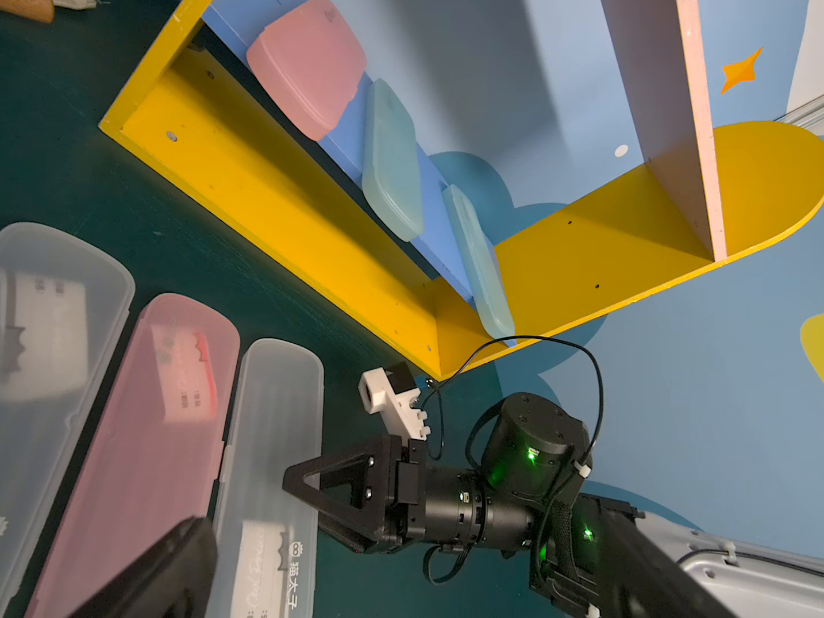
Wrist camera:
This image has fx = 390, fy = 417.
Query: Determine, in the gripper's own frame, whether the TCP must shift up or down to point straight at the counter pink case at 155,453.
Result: Down.
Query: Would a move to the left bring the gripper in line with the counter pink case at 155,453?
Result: Yes.
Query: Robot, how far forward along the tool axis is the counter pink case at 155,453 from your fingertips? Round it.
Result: 12 cm.
